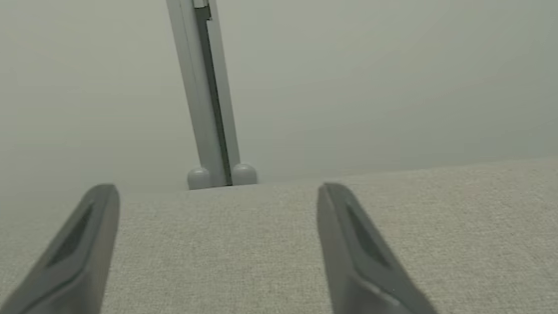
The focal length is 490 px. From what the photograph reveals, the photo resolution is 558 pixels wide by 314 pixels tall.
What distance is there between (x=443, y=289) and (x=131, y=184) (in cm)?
58.9

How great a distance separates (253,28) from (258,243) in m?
0.41

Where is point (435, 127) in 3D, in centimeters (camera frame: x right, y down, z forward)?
(22.0, -4.2, 73.6)

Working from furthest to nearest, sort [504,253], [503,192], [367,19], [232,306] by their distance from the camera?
[367,19]
[503,192]
[504,253]
[232,306]

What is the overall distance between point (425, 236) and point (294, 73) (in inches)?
16.10

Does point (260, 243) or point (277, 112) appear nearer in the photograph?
point (260, 243)

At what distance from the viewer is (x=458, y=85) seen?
71.0cm

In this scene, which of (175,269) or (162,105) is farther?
(162,105)

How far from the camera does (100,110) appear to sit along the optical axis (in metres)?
0.73

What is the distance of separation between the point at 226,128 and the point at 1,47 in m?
0.36

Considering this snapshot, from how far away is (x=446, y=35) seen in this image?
682 millimetres

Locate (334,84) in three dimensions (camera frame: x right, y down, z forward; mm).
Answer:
(77, -102, 712)

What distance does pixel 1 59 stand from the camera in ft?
2.27

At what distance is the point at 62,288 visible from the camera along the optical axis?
0.07 m

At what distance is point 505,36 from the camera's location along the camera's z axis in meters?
0.68

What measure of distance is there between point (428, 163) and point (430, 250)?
0.45 meters

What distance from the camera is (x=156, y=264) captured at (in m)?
0.33

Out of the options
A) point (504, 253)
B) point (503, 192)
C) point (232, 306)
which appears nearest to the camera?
point (232, 306)

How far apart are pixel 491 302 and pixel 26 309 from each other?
26.4cm

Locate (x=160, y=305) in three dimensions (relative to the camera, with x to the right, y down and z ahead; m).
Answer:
(-0.072, 0.090, 0.290)

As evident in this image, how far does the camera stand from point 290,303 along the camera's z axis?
0.28 meters

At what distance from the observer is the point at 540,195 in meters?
0.39

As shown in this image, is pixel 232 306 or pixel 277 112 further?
pixel 277 112
